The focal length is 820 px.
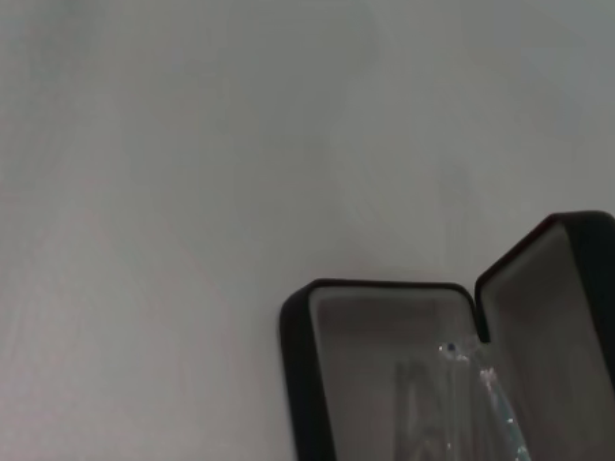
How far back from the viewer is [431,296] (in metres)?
0.24

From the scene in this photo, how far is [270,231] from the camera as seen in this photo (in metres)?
0.22

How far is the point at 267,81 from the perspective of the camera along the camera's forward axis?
0.24 meters

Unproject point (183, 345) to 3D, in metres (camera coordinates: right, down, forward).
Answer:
(-0.029, 0.027, 0.198)

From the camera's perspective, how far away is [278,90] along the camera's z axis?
243mm

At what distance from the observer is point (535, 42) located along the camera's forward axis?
0.33m

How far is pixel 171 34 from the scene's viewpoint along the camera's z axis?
22.8cm

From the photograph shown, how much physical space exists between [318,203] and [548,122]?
12.7 cm

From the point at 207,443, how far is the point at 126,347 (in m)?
0.03

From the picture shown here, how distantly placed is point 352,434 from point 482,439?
0.04m

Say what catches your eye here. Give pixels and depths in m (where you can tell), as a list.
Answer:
- case [606, 325]: 0.182 m
- glasses [497, 433]

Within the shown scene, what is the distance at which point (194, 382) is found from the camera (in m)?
0.20

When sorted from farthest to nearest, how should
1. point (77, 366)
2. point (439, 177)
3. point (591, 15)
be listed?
1. point (591, 15)
2. point (439, 177)
3. point (77, 366)

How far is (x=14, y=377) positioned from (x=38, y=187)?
43mm

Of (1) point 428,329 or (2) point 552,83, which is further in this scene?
(2) point 552,83

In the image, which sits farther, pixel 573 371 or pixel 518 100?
pixel 518 100

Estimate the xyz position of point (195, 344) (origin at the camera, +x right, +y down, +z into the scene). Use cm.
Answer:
(-2.6, 2.7, 20.0)

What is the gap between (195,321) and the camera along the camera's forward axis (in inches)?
7.95
